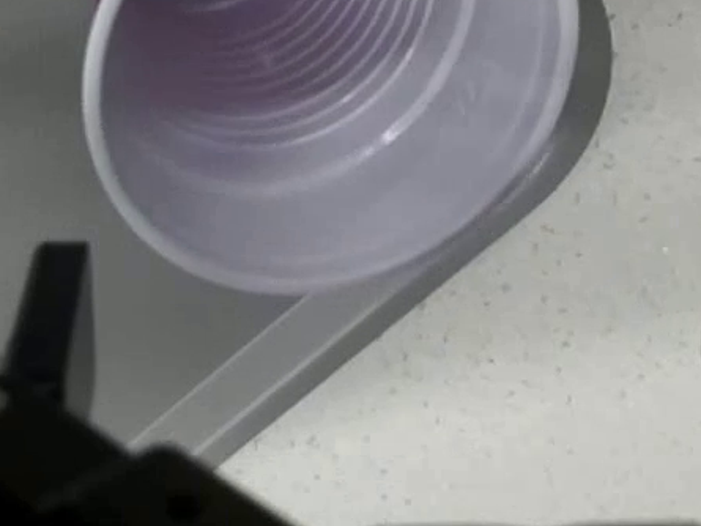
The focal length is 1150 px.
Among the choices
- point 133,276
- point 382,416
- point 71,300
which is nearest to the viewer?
point 71,300

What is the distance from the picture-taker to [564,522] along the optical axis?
0.50 m

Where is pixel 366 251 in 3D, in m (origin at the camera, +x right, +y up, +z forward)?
(0.003, 0.003, 0.251)

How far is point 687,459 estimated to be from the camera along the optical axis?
501 millimetres

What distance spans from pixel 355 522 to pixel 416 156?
9.29 inches

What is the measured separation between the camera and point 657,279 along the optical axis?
43.8 cm

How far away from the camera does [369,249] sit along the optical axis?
0.25 metres

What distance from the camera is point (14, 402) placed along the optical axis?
11.0cm

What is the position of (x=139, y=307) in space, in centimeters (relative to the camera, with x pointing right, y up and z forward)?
(-6.8, -1.5, 36.9)

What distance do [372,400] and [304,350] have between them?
51 millimetres

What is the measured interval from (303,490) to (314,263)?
215mm

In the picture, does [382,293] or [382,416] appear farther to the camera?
[382,416]

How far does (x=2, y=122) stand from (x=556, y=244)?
19.8 cm

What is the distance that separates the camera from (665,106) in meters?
0.39

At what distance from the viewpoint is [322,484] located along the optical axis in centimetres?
44.5

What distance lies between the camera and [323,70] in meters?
0.29

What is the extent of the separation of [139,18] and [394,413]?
194mm

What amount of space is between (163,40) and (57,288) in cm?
17.2

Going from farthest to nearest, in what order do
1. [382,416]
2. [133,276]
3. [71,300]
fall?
[382,416] > [133,276] > [71,300]

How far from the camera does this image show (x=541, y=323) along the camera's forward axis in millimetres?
433

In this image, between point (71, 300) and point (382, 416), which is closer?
point (71, 300)

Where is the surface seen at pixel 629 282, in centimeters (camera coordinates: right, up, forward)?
(9.8, -0.6, 43.4)

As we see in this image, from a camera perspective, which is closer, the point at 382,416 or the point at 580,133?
the point at 580,133
